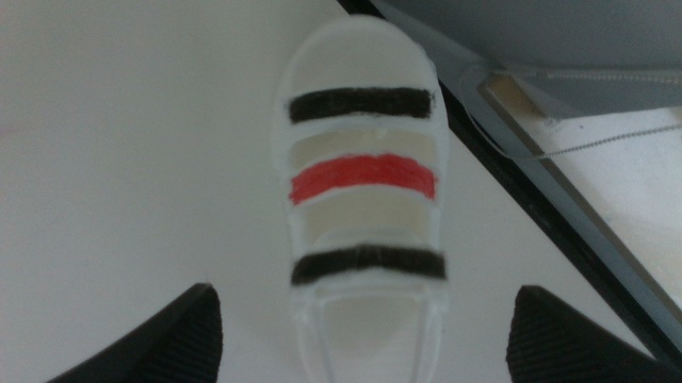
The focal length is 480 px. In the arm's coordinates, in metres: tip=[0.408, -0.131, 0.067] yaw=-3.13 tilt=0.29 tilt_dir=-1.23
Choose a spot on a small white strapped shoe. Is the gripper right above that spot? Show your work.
Small white strapped shoe: pixel (362, 182)
Where the gripper would land: (374, 263)
Offset right in the image ~ -0.006 m
Offset up in the image ~ 0.030 m
Image right, in the arm's axes = (cos(yaw), sin(yaw)) = (cos(-3.13), sin(-3.13)) = (-1.000, -0.012)
Image up, in the arm's axes = (-sin(yaw), cos(yaw)) = (0.012, -1.000)
Move = offset right * image right + offset up * image up = -0.006 * (-1.000, -0.012) + 0.030 * (0.012, -1.000) = (0.006, -0.030) m
Target = tip + move = (0.408, -0.131) + (0.006, -0.030) = (0.414, -0.161) m
Length of the move = sqrt(0.006**2 + (-0.030)**2) = 0.031 m
Lined up (within 0.02 m)? 0.031 >= 0.02, so no
